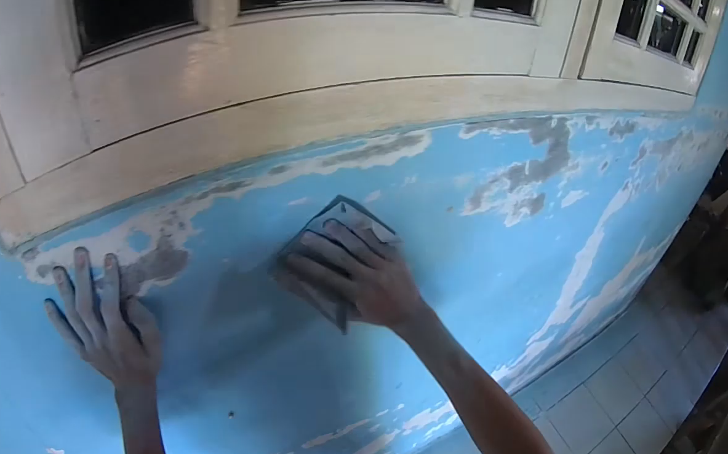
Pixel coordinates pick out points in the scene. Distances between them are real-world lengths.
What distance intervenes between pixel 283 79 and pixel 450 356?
321 mm

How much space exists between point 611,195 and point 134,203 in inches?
31.19

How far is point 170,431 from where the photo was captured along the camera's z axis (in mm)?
449

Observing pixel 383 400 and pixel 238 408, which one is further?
pixel 383 400

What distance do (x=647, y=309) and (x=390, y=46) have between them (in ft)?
7.80

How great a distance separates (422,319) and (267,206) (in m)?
0.21

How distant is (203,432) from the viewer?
0.49 meters

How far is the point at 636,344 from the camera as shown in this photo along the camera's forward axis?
1.67 m

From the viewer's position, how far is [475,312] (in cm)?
68.2

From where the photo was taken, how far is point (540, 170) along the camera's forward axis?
0.47 meters

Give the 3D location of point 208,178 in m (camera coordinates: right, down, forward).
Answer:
(-0.118, -0.039, 0.270)

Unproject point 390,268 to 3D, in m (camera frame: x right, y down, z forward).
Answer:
(0.028, 0.045, 0.401)

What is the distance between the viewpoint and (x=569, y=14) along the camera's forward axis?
318 mm

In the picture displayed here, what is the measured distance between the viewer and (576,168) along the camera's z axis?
0.52m

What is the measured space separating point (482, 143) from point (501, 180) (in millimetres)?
79

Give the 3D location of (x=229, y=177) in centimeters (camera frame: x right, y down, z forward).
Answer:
(-10.4, -4.0, 27.8)

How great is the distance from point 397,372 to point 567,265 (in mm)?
458

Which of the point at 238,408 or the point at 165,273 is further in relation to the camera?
the point at 238,408

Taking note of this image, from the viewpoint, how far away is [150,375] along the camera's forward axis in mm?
310

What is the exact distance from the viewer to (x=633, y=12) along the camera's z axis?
35.7 cm

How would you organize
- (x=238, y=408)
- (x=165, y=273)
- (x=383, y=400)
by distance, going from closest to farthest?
(x=165, y=273)
(x=238, y=408)
(x=383, y=400)

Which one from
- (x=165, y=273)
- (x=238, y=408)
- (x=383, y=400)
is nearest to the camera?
(x=165, y=273)
